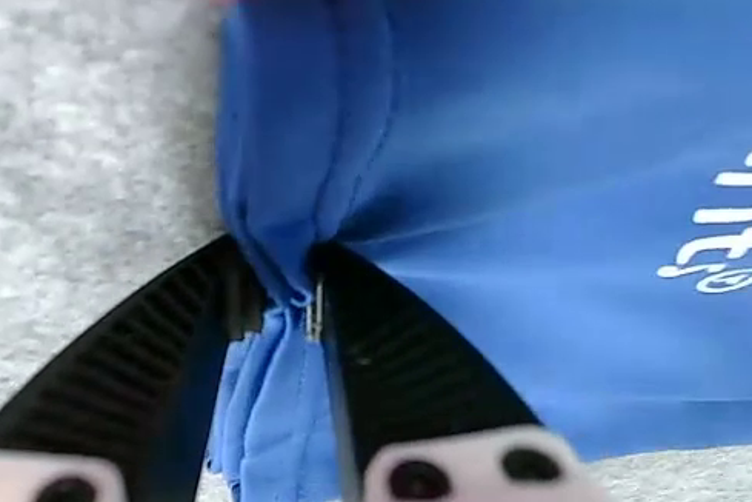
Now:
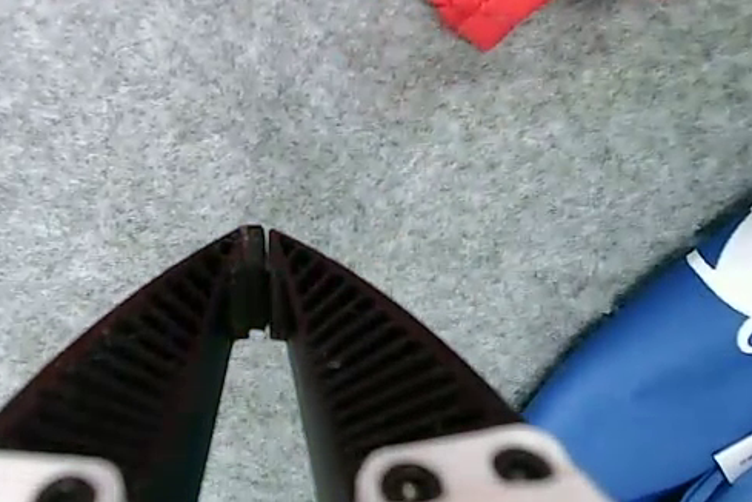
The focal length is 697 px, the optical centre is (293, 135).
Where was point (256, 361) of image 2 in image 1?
hidden
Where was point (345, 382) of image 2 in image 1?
on the gripper
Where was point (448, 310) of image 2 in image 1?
hidden
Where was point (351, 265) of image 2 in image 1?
hidden
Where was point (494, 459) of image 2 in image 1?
on the gripper
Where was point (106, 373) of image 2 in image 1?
on the gripper
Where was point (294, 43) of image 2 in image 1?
out of view
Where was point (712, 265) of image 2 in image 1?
out of view
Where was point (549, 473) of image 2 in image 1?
on the gripper
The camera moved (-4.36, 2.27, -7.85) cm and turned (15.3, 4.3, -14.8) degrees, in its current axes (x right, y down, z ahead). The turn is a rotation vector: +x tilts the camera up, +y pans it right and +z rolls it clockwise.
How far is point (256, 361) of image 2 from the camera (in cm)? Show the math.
Match in image 1: hidden, so can't triangulate
Estimated depth ≈ 21.7 cm
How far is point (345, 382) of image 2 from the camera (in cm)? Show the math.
Match in image 1: it moves with the camera, so can't triangulate
Estimated depth ≈ 9.2 cm
